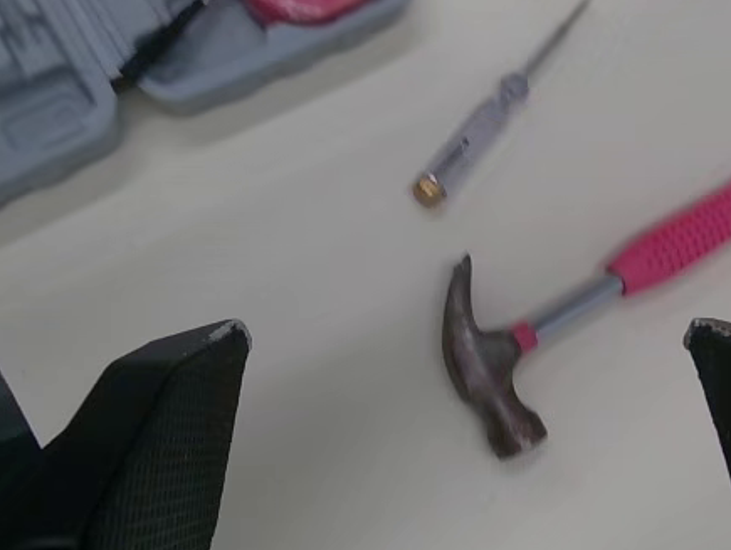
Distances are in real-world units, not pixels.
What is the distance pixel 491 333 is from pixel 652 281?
0.071 m

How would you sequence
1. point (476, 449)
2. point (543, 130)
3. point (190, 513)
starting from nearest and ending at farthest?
point (190, 513) → point (476, 449) → point (543, 130)

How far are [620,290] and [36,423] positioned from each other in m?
0.210

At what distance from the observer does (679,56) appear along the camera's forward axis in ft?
0.943

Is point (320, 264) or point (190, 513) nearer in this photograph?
point (190, 513)

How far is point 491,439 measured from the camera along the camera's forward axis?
0.229 m

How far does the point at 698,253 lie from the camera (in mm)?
250

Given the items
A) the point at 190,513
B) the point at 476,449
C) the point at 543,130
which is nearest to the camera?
the point at 190,513

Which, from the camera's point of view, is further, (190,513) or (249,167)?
(249,167)

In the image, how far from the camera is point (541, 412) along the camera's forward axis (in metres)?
0.235

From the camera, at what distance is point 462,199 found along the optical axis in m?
0.255

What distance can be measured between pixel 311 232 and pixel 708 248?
0.157 m

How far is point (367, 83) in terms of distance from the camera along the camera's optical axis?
0.865 feet

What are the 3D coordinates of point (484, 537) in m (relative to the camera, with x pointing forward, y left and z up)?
(0.224, -0.042, -0.092)

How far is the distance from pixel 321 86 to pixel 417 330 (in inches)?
4.07

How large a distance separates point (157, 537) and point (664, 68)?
292 mm

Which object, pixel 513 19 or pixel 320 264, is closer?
pixel 320 264

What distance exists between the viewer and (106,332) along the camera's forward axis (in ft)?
0.746

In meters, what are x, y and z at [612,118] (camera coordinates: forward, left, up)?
(0.274, -0.106, 0.067)

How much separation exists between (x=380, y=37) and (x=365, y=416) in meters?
0.152

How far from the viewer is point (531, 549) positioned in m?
0.224

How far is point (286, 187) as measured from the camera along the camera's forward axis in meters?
0.248

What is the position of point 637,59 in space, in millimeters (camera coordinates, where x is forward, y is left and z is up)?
(284, -122, 96)
